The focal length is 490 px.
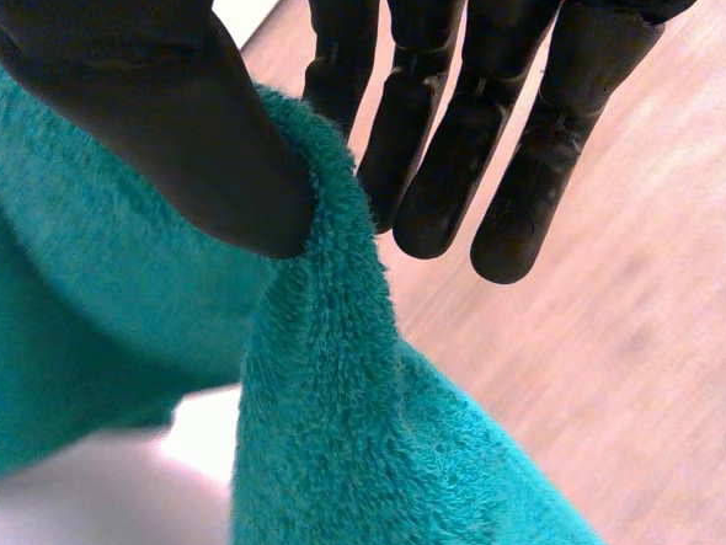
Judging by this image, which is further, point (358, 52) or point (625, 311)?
point (625, 311)

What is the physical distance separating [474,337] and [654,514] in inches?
10.01

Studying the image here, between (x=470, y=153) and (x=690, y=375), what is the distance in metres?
0.53

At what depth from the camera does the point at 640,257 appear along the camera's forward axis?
0.56m

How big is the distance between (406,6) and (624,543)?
57.3 centimetres

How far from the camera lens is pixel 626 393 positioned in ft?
1.75

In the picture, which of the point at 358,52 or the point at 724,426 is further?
the point at 724,426

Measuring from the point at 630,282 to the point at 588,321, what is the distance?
0.215 feet

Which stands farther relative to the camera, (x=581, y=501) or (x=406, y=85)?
(x=581, y=501)

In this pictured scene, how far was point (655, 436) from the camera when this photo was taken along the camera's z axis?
0.52 m

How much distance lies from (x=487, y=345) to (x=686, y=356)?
20.8 centimetres

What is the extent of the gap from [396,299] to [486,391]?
0.533 ft

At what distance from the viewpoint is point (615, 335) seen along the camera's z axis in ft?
1.81

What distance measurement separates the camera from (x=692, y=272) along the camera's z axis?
21.43 inches

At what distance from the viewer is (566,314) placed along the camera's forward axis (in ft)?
1.89

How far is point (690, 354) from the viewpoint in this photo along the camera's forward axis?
1.720 ft

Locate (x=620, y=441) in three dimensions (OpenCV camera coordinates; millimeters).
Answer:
(277, 182, 524)

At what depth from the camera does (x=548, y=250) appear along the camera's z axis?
60.3cm

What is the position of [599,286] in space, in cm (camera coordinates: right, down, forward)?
(27.8, 1.6, 57.2)

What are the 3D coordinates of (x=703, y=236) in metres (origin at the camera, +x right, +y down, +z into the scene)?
(0.384, -0.040, 0.550)

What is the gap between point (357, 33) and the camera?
132 millimetres
